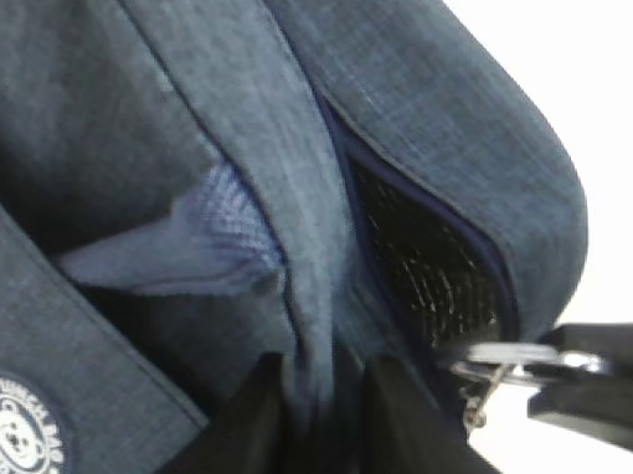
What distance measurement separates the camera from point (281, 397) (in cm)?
9.8

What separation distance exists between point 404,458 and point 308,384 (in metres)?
0.03

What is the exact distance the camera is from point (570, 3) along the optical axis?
0.46m

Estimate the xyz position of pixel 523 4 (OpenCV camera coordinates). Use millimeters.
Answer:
(146, -164, 434)

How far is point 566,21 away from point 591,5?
0.03 m

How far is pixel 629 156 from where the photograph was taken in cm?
47.0

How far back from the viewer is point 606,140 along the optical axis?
46.3 centimetres

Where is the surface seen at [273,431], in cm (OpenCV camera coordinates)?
(-0.6, 2.7, 8.6)

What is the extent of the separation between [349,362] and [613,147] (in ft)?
1.40

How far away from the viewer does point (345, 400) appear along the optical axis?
0.11 metres

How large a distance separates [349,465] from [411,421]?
26mm

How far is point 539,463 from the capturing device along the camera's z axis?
34.7 centimetres

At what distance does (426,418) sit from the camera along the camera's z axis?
90 mm

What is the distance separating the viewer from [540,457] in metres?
0.35

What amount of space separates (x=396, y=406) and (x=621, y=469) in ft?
1.14

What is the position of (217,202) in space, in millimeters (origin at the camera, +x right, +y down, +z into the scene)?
(-17, -6, 103)

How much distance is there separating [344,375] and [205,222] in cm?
3.6

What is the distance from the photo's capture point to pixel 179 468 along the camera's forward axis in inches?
3.01
